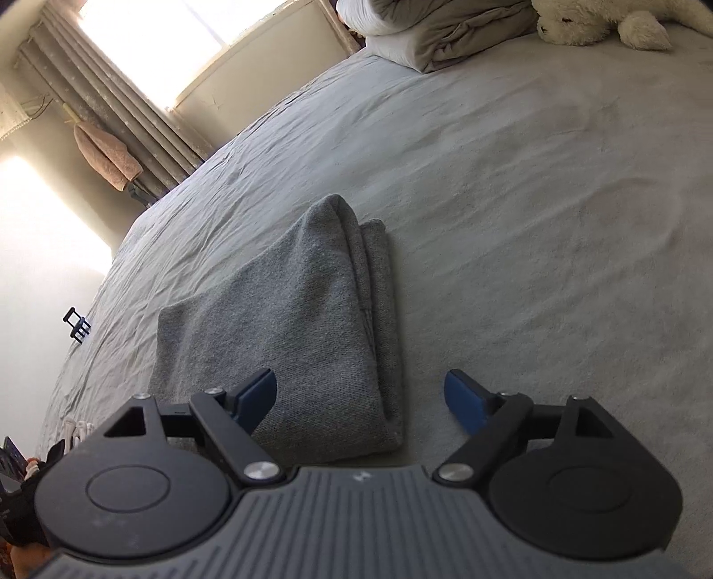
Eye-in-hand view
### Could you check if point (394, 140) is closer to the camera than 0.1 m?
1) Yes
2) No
2) No

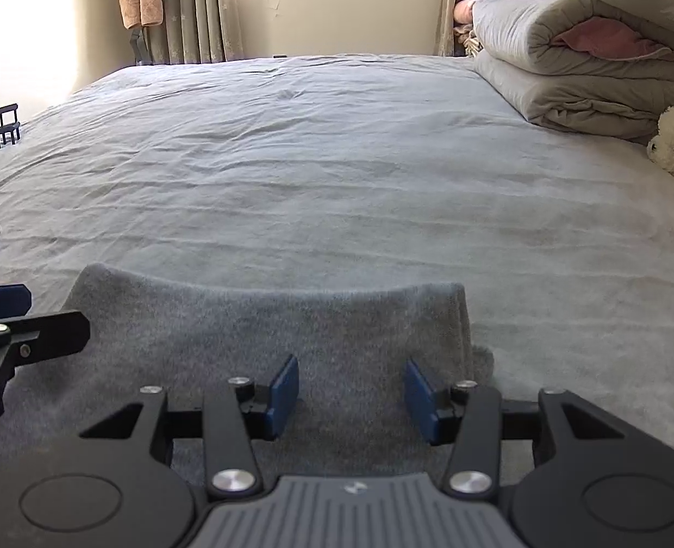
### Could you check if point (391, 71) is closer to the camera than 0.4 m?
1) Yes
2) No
2) No

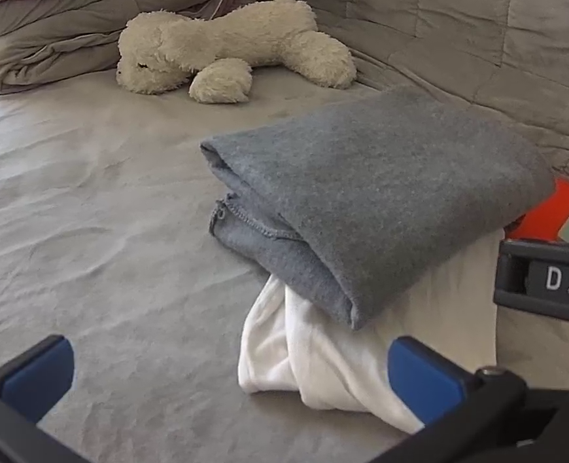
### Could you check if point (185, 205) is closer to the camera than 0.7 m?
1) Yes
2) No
1) Yes

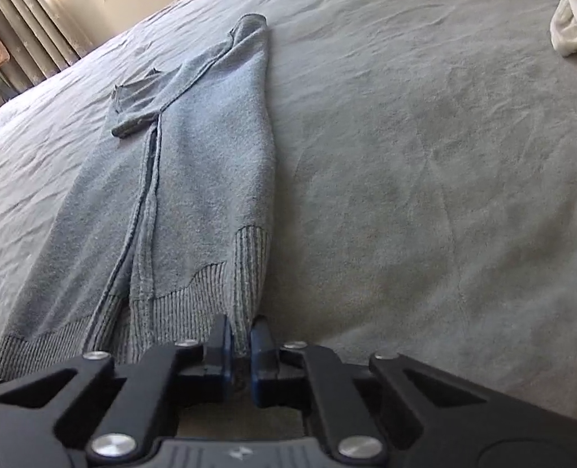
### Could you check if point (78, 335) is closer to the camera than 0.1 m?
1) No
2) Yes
1) No

